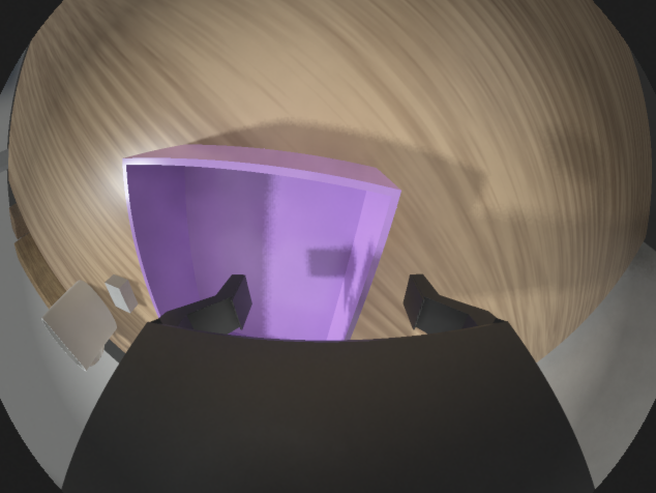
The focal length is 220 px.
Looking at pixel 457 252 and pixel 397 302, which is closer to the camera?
pixel 457 252

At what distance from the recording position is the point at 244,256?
0.427 feet

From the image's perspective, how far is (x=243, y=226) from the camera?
0.396 ft

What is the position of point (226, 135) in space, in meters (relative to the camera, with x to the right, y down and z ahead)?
(-0.053, -0.058, 0.099)

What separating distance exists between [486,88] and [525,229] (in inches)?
3.86

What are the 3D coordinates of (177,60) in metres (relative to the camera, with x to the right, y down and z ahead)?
(-0.085, -0.105, 0.075)

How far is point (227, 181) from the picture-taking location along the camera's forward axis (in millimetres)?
109

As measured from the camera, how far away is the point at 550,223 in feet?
0.365

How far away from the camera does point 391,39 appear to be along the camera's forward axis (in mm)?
73

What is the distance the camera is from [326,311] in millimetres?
148

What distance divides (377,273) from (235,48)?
153mm

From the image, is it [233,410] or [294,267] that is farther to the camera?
[294,267]

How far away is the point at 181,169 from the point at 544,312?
1.123 feet

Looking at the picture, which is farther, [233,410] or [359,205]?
[359,205]

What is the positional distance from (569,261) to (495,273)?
11.0 centimetres

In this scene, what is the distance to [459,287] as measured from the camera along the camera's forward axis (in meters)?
0.140

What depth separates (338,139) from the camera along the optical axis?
0.329 feet
